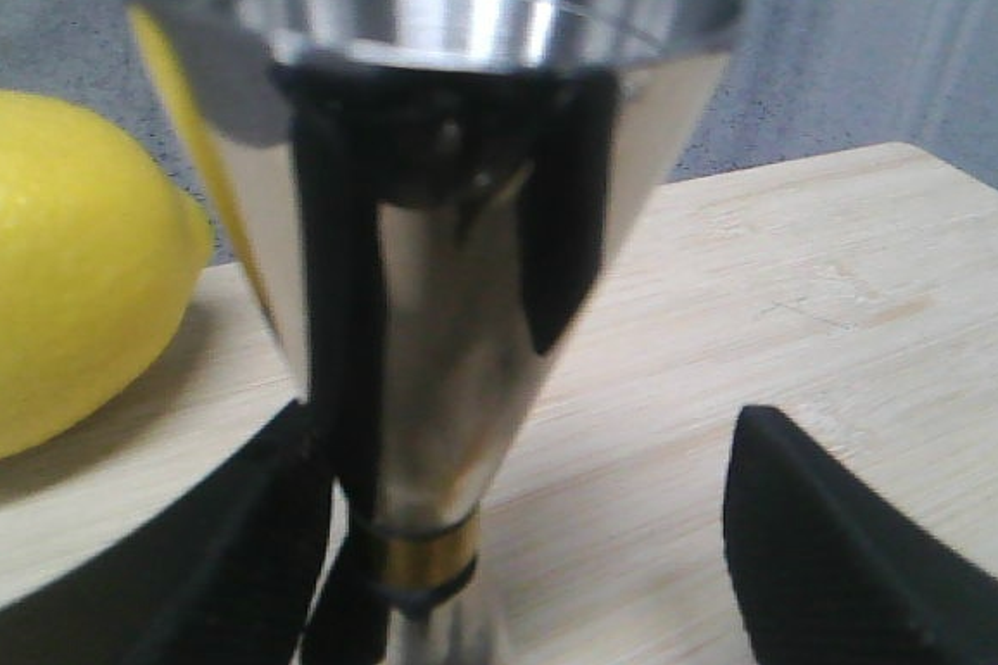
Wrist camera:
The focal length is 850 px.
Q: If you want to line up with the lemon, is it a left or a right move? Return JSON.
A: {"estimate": "left"}
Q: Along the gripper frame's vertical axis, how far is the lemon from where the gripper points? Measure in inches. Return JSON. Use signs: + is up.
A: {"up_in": 0.6}
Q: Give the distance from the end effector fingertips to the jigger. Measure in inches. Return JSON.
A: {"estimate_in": 3.1}
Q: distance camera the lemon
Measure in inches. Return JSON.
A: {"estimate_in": 5.7}
